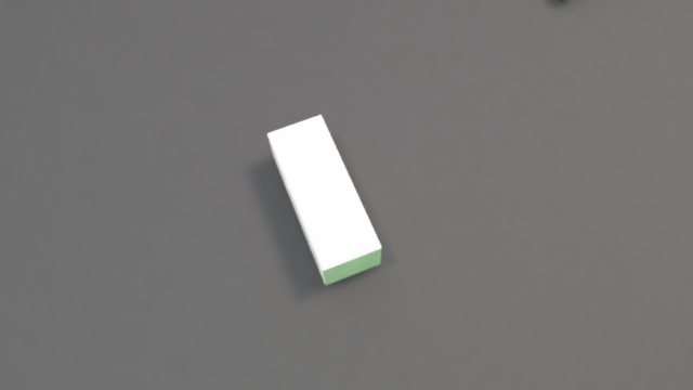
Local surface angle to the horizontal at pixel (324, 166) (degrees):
0°
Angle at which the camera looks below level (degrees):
64°
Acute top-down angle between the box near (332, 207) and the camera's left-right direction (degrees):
68°
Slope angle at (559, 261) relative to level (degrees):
0°
